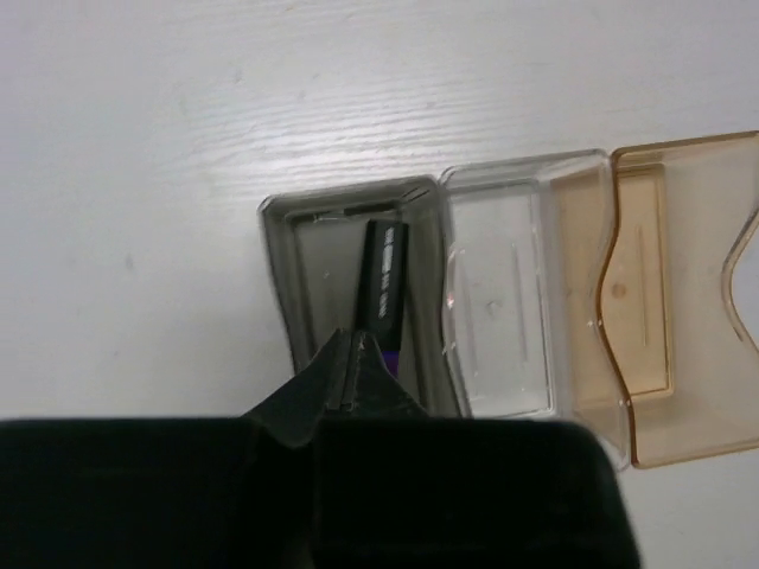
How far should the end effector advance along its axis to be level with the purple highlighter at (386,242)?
The remaining forward travel before the fingers are even with the purple highlighter is 4.0 inches.
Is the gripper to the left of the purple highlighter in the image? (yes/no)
yes
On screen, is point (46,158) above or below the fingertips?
In the photo, point (46,158) is above the fingertips.
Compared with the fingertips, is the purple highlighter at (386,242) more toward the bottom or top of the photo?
The purple highlighter at (386,242) is nearer the top of the photo than the fingertips.
